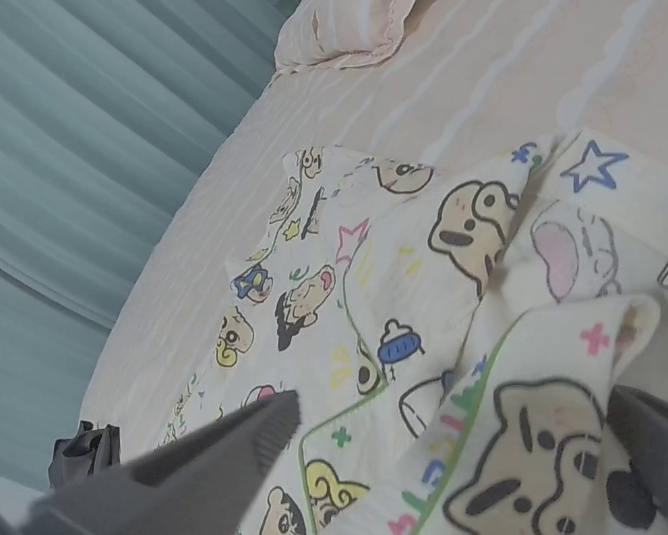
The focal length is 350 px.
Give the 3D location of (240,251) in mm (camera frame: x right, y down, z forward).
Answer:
(-106, -17, 408)

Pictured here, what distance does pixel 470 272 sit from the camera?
4.96 inches

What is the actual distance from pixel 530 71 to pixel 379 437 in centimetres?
21.5

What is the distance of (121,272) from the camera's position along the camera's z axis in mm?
1456

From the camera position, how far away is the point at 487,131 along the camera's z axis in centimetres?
17.5

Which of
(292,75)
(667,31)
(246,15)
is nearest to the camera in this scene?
(667,31)

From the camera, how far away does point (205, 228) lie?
65.0 cm

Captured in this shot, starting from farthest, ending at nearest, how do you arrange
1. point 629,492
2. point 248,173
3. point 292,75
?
point 292,75
point 248,173
point 629,492

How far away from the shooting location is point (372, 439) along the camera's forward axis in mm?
134

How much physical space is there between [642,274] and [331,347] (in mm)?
152

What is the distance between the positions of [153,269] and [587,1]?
1.18 meters

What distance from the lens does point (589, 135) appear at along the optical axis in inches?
4.36

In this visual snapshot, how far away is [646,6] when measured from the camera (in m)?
0.11

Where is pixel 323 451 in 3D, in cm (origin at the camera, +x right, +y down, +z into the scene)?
(-0.7, 7.3, 13.6)

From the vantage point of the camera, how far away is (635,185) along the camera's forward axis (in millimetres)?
84

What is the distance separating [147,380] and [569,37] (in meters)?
0.66

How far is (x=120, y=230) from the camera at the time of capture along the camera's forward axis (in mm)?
1386

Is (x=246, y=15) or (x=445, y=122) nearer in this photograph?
(x=445, y=122)

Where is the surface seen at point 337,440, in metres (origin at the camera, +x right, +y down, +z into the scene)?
(-0.001, 0.068, 0.136)

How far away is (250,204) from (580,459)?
1.519 feet

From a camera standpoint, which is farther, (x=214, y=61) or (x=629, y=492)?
(x=214, y=61)

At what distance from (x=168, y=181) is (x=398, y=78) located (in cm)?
130.4

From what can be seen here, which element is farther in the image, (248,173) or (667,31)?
(248,173)
